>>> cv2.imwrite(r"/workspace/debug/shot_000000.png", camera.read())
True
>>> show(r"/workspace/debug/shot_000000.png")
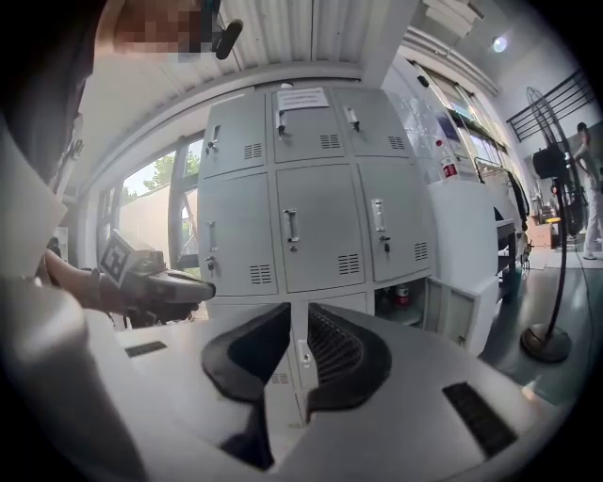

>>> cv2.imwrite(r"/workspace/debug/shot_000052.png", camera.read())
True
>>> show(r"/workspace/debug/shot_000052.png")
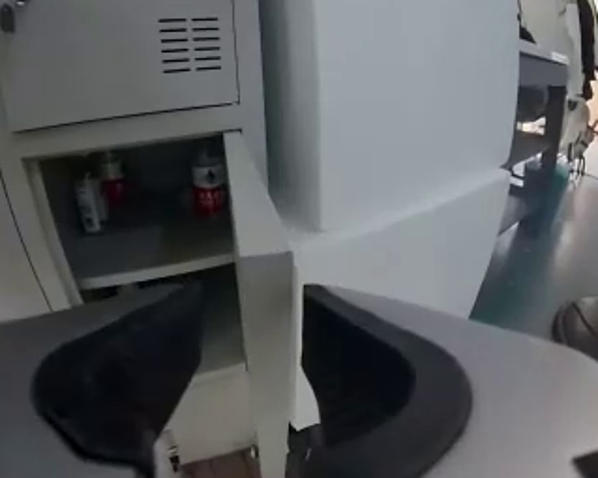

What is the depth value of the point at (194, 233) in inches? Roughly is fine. 19
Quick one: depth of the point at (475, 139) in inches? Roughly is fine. 18
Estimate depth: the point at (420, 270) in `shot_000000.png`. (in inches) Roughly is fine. 17
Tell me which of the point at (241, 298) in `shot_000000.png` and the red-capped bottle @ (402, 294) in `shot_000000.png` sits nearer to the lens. point at (241, 298) in `shot_000000.png`
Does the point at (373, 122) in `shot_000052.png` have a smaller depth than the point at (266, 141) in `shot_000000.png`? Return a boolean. true
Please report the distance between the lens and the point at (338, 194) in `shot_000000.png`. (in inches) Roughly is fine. 18
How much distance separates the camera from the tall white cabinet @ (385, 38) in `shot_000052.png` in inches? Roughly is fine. 11
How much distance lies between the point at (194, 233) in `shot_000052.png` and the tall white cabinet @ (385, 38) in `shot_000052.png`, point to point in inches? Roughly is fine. 17
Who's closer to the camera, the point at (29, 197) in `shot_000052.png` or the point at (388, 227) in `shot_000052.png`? point at (29, 197) in `shot_000052.png`
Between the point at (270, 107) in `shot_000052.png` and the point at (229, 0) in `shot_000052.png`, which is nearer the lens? point at (229, 0) in `shot_000052.png`
